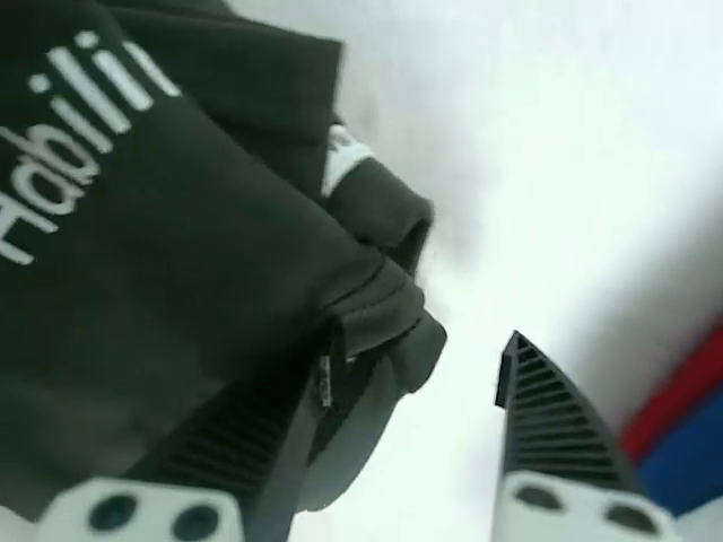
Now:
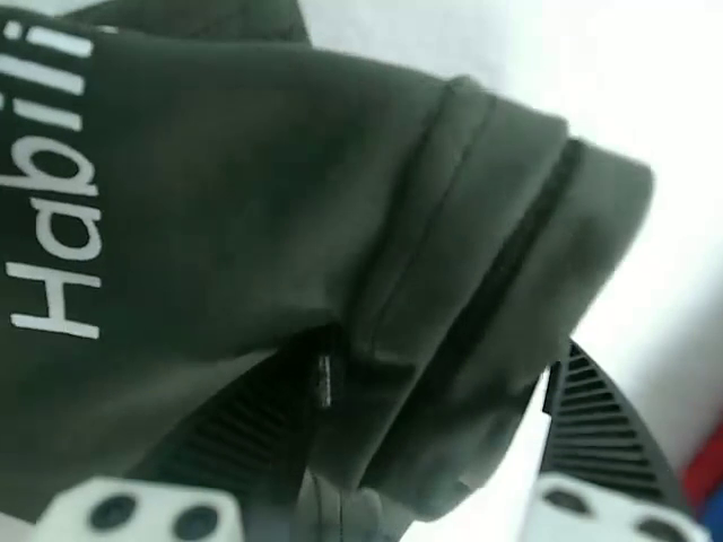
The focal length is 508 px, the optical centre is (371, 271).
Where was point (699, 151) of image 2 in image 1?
[698, 91]
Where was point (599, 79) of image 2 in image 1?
out of view
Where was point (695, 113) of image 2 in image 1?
[699, 51]
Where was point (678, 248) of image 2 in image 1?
[663, 189]
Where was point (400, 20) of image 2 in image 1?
out of view
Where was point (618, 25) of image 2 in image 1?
out of view
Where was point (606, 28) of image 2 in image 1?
out of view
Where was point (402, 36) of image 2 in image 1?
out of view
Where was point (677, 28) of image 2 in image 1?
out of view
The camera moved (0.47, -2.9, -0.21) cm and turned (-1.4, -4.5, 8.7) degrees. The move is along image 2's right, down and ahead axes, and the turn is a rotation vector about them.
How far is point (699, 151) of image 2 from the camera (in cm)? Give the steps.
Match in image 1: (698, 91)
Lens distortion: small
Without the rotation = (698, 91) rotated by (1.4, 4.5, -8.7) degrees = (726, 13)
Disparity in y = 13 − 151 = -138 px
Pixels from centre = 13 − 271 = -258 px
Depth = (focal length × move down − pixels from centre × move ahead) ÷ disparity = (508 × (-2.9) − (-258) × (-0.21)) ÷ (-138) = (-1473.2 − 54.18) ÷ (-138) = -1527.38 ÷ (-138) = 11.1 cm
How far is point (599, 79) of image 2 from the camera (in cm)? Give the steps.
Match in image 1: out of view, so can't triangulate
Depth by eye ≈ 10.5 cm
